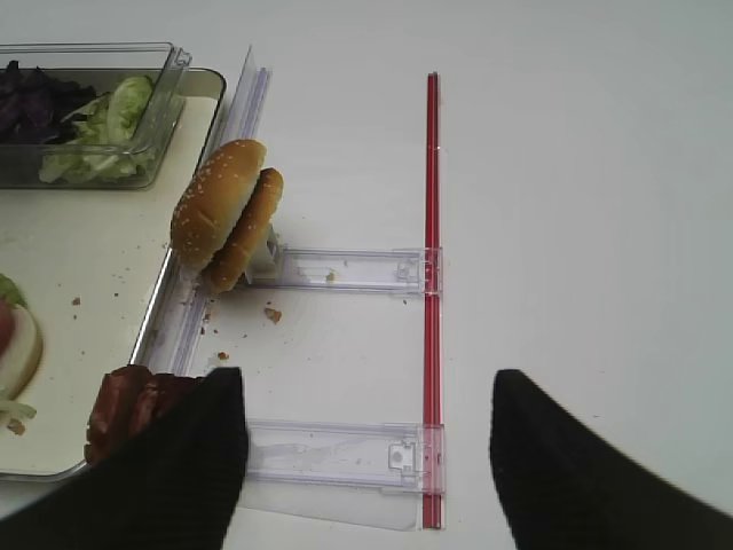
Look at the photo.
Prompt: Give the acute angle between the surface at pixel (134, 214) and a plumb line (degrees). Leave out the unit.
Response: 90

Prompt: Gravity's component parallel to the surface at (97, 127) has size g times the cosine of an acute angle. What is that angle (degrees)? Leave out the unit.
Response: 83

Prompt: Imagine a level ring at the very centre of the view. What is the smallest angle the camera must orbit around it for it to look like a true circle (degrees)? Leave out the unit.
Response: 34

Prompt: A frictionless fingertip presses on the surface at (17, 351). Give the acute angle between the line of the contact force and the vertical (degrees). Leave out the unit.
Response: 54

